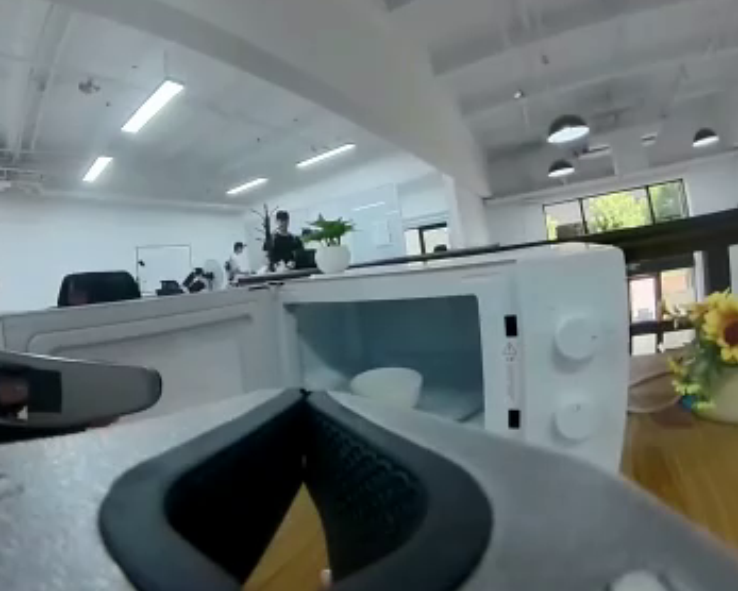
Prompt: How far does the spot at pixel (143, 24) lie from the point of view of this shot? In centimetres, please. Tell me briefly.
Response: Depth: 87 centimetres.

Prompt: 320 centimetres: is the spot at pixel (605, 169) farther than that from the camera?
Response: yes

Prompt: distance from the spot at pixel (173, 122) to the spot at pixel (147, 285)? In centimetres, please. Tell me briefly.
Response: Somewhere around 289 centimetres.

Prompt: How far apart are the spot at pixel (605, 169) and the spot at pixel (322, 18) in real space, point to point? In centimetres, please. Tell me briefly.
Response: Roughly 597 centimetres in a straight line.

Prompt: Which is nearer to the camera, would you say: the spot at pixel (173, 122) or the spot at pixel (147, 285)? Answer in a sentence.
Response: It's the spot at pixel (173, 122).

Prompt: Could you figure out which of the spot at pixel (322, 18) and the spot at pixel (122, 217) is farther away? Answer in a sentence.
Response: I'd go with the spot at pixel (122, 217).

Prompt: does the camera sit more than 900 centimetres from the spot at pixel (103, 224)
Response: no

